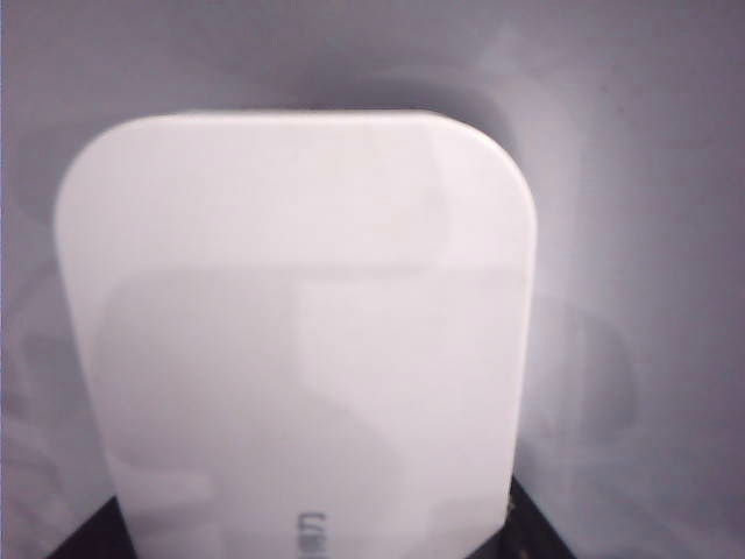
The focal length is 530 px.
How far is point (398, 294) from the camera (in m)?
0.073
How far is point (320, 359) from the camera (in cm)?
7.6
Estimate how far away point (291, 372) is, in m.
0.077
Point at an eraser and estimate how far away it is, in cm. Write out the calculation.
Location: (304, 316)
Opposite edges: (76, 336), (526, 336)
Size in pixels = 526 − 76 = 450 px
Actual size ≈ 6.3 cm
Distance from the camera = focal length × actual size ÷ size in pixels = 530 × 6.3 ÷ 450 = 7.4 cm
